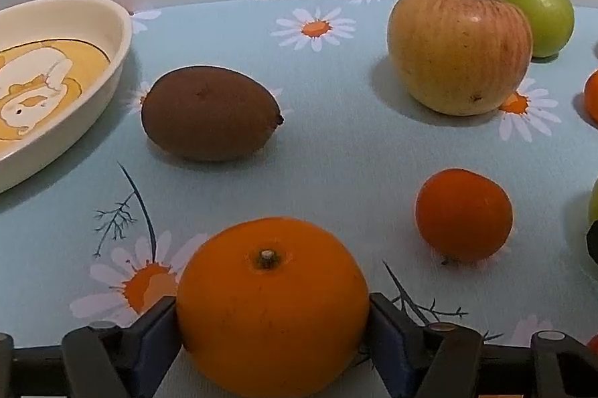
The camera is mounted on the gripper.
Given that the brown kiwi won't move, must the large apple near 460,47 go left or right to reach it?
left

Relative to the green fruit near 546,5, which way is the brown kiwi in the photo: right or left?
left

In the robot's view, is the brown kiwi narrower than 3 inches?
yep

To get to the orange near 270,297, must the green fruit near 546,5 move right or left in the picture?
left

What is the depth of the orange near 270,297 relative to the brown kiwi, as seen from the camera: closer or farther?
closer

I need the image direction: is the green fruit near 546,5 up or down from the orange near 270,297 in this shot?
up

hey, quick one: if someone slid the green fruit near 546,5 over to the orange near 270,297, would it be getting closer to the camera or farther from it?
closer

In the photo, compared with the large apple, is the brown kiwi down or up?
down

